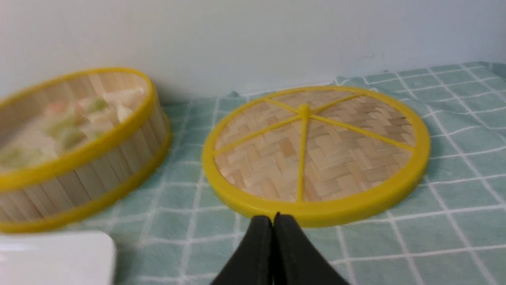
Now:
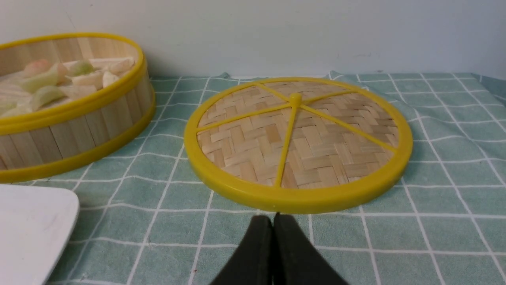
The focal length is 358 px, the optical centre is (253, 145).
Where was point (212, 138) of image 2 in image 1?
[229, 159]
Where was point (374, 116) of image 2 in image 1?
[386, 117]
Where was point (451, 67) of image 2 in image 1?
[458, 56]
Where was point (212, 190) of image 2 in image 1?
[237, 214]
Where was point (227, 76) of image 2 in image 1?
[236, 95]
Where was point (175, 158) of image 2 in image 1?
[197, 185]
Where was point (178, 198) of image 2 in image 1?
[205, 224]
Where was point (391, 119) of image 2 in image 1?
[404, 118]
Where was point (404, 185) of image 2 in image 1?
[429, 183]
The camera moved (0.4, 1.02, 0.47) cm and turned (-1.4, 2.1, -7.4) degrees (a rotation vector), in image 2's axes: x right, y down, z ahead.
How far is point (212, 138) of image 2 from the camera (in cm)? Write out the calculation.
Same point in image 1: (229, 159)
Lens distortion: small
Corrected for the turn = (229, 159) rotated by (1.4, -2.1, 7.4) degrees = (215, 146)
Shift in y = 146 - 138 = 8 px, too small to triangulate
Depth by eye ≈ 37.6 cm
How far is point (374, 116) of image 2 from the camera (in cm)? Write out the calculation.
Same point in image 1: (386, 117)
Lens distortion: small
Corrected for the turn = (386, 117) rotated by (1.4, -2.1, 7.4) degrees = (375, 125)
Shift in y = 125 - 116 = 9 px, too small to triangulate
Depth by eye ≈ 39.6 cm
